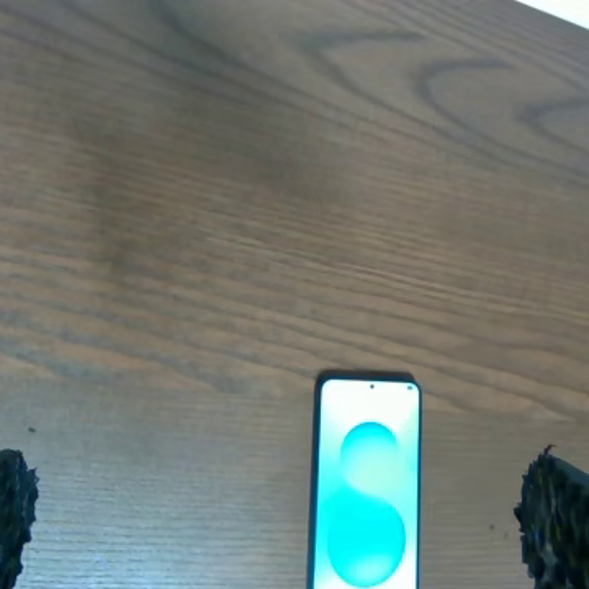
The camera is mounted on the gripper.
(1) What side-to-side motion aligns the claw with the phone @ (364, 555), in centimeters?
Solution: Right by 5.2 centimeters
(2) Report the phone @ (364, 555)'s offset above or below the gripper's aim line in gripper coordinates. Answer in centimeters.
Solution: Down by 22.4 centimeters
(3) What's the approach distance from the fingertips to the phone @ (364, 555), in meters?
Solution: 0.158 meters
